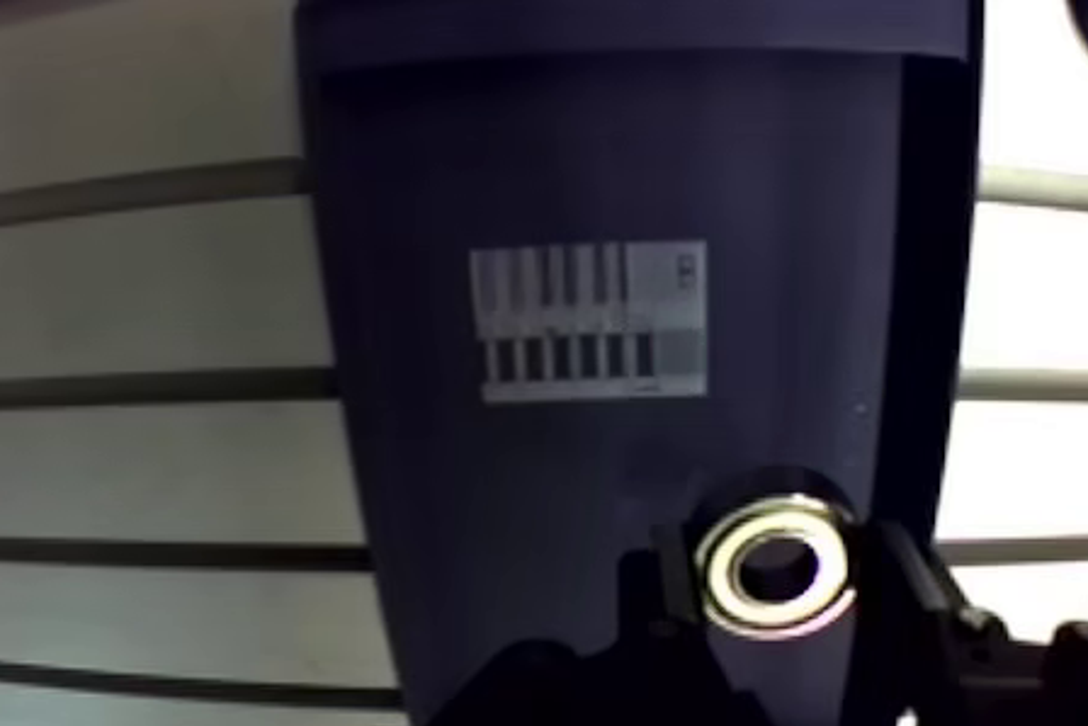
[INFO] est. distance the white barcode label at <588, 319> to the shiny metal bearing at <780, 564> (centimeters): 6.6
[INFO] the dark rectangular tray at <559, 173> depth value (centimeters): 18.5
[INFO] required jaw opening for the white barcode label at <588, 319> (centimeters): 3.5
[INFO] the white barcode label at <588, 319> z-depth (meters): 0.200
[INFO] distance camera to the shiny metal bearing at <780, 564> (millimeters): 182
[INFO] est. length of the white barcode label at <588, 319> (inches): 2.0
